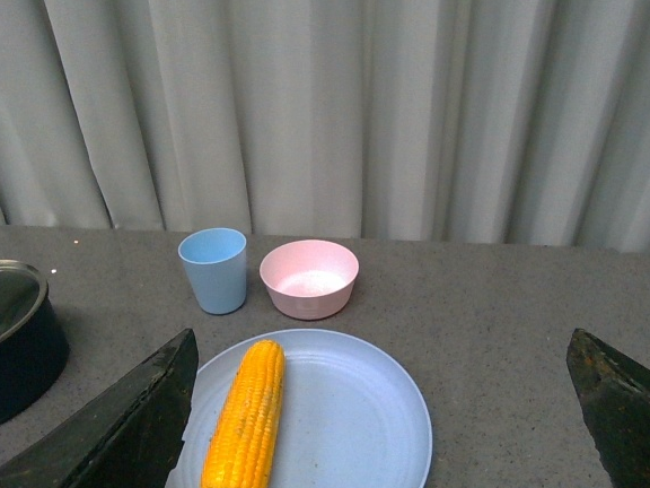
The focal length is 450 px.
> Judge whether pixel (468,487) lies more than 200 millimeters away from the camera.
yes
> Judge whether pixel (455,409) lies more than 800 millimeters away from the camera.
no
> Judge whether pixel (34,246) lies more than 1000 millimeters away from the camera.
no
> Judge whether pixel (202,107) lies more than 360 millimeters away from the camera.
yes
> Judge whether pixel (564,171) lies more than 1000 millimeters away from the camera.
no
